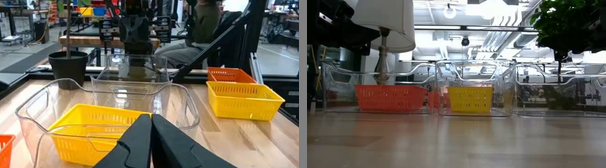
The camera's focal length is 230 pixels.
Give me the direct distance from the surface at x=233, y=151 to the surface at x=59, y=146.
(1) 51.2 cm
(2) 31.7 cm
(2)

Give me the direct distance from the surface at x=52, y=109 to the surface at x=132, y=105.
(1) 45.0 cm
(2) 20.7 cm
(2)

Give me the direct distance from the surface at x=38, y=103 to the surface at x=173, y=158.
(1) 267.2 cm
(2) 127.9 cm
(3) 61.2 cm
(3)

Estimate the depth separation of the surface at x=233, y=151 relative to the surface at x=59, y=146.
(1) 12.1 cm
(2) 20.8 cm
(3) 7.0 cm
(3)

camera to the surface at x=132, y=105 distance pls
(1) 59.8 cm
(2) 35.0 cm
(1)

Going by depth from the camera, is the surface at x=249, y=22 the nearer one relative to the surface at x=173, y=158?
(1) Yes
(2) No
(2)

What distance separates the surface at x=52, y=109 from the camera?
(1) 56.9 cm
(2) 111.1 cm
(1)

